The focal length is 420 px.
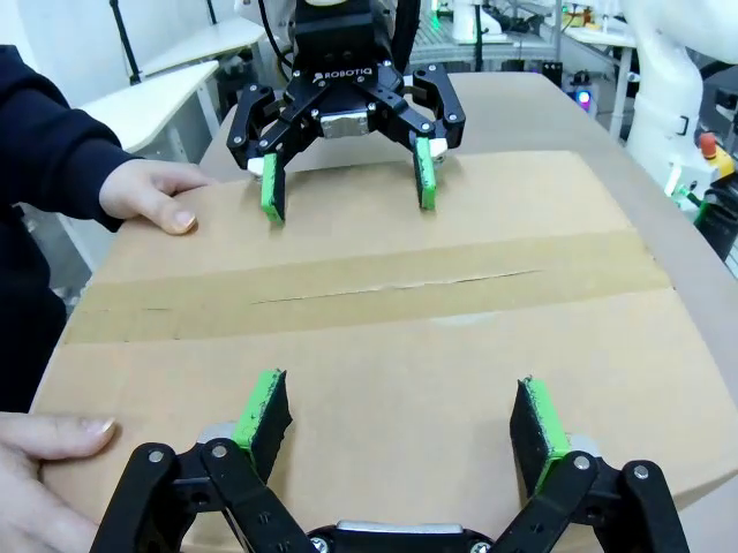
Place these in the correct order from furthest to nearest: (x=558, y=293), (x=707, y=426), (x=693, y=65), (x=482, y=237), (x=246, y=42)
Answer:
1. (x=246, y=42)
2. (x=693, y=65)
3. (x=482, y=237)
4. (x=558, y=293)
5. (x=707, y=426)

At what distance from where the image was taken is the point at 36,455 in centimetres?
13.6

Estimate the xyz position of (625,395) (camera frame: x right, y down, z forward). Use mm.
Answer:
(102, 45, 140)

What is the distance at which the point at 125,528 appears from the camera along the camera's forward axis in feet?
0.22

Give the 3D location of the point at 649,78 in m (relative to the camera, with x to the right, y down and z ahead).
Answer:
(0.424, -0.308, 0.475)

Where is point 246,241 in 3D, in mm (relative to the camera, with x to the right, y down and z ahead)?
(-72, -24, 238)

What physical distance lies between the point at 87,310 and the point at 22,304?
0.20 metres

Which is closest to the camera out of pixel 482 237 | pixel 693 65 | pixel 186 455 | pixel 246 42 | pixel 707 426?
pixel 186 455

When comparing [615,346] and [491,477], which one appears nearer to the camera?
[491,477]

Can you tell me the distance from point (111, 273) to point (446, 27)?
184.8 cm

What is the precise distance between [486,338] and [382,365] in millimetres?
45

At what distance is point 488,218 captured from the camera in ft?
0.74

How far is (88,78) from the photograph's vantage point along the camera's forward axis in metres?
1.23

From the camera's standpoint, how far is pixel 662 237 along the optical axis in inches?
13.69

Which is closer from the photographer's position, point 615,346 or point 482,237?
point 615,346

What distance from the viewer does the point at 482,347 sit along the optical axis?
16.7 centimetres

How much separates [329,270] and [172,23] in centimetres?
228.8

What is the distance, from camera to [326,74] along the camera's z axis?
259mm

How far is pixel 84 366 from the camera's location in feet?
0.59

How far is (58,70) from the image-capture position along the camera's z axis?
107.4 cm

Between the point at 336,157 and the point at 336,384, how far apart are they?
400 mm

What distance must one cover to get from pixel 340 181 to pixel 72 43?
160.6 centimetres

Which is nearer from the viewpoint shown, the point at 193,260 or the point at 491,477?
the point at 491,477
